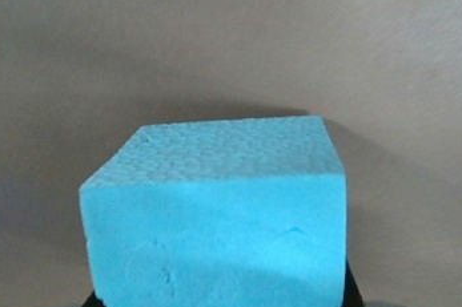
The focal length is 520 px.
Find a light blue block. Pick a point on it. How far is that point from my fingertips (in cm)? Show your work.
Where the fingertips would meet: pixel (233, 271), depth ≈ 16.4 cm
Light blue block: pixel (215, 221), depth ≈ 11.5 cm
Ahead = object depth − fingertip depth = 11.5 − 16.4 = -4.9 cm
Right of the fingertips ≈ -0.1 cm
Down from the fingertips ≈ -2.9 cm
Distance = √(ahead² + right² + down²) = √((-4.9)² + (-0.1)² + (-2.9)²) = 5.7 cm
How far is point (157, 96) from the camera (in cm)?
17.6
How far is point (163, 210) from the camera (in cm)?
11.4
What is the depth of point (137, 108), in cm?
17.7
